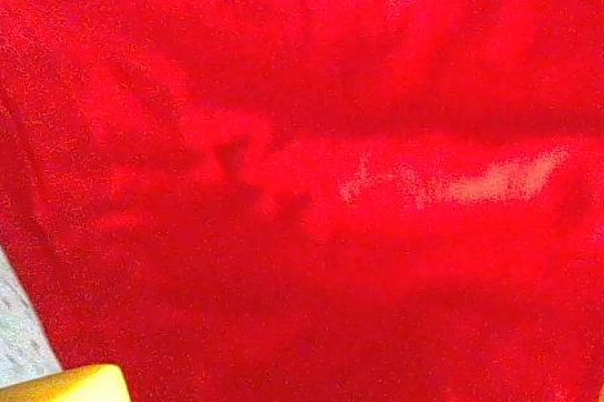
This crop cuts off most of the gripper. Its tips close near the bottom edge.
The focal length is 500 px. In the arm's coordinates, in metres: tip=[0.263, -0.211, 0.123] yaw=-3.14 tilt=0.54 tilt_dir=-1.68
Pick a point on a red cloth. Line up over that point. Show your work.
Red cloth: at (374, 175)
Spot straight below the gripper: (343, 319)
Offset right in the image ≈ 0.012 m
Offset up in the image ≈ 0.057 m
Image right, in the arm's axes = (cos(yaw), sin(yaw)) = (cos(-3.14), sin(-3.14)) = (-1.000, -0.002)
Image up, in the arm's axes = (-sin(yaw), cos(yaw)) = (0.002, -1.000)
Move = offset right · image right + offset up · image up = 0.012 · (-1.000, -0.002) + 0.057 · (0.002, -1.000) = (-0.012, -0.057) m
Goal = tip + move = (0.263, -0.211) + (-0.012, -0.057) = (0.251, -0.268) m
Distance to move = √((-0.012)² + (-0.057)²) = 0.058 m
Lined up before the move (within 0.02 m)? 0.058 ≥ 0.02, so no
